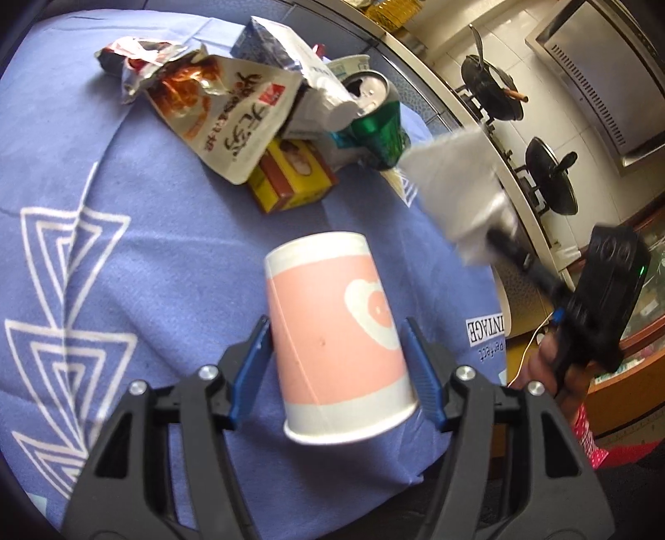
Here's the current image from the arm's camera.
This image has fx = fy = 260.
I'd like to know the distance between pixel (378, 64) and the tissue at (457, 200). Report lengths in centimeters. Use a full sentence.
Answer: Between pixel (378, 64) and the tissue at (457, 200), the distance is 84.9 centimetres.
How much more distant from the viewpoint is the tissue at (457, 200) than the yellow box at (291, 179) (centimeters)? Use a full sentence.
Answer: From the camera, the tissue at (457, 200) is more distant than the yellow box at (291, 179) by 2.8 centimetres.
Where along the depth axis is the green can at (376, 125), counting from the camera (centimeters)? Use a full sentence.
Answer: Along the camera's viewing axis, the green can at (376, 125) is 17.8 centimetres out.
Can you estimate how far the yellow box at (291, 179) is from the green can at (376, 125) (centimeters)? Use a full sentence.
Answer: The direct distance between the green can at (376, 125) and the yellow box at (291, 179) works out to 8.6 centimetres.
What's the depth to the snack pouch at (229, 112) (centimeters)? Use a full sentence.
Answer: The camera is separated from the snack pouch at (229, 112) by 13.0 centimetres.
